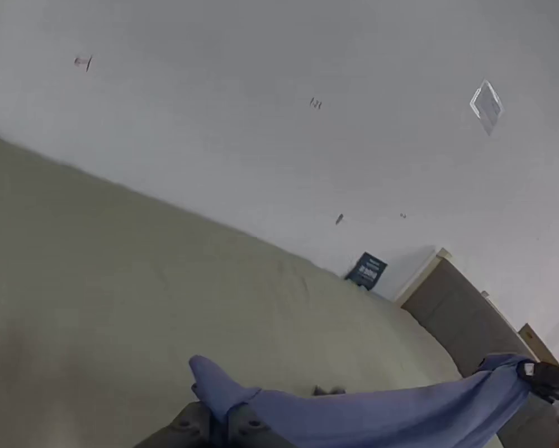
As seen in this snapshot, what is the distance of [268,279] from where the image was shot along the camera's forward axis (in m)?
0.797

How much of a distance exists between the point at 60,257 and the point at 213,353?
0.284m

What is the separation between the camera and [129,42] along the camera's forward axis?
0.685 meters

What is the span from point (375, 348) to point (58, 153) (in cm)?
104.2

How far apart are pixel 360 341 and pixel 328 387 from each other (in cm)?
29.0

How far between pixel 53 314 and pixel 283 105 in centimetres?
80.9

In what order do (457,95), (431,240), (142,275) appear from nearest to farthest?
(142,275) → (457,95) → (431,240)

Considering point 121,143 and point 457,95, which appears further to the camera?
point 457,95

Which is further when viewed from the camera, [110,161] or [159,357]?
[110,161]

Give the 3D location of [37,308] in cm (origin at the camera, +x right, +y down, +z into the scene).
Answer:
(-29.6, 9.6, 30.1)

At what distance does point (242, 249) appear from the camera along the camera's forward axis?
2.843 ft

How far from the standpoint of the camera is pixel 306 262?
1101 mm

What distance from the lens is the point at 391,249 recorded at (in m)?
1.338

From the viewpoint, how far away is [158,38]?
2.322 ft

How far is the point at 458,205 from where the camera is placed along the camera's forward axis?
1363 mm

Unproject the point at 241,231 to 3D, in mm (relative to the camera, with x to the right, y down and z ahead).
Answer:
(-123, 22, 1037)

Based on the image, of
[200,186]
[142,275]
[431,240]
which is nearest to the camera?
[142,275]

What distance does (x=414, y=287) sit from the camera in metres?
1.419

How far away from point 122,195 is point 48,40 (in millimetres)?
485

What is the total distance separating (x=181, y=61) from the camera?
75.8 centimetres

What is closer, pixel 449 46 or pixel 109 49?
pixel 109 49

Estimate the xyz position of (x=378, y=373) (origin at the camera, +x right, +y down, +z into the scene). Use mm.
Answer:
(258, 355, 709)

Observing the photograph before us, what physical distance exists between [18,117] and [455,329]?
1686 mm
